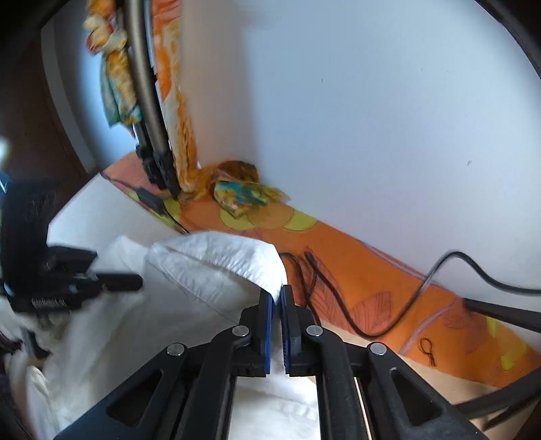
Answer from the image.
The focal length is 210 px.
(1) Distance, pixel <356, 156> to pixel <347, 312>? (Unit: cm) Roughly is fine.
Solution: 12 centimetres.
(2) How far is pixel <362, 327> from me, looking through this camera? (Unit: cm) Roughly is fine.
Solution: 15 centimetres.
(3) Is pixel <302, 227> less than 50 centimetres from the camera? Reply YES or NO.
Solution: YES.
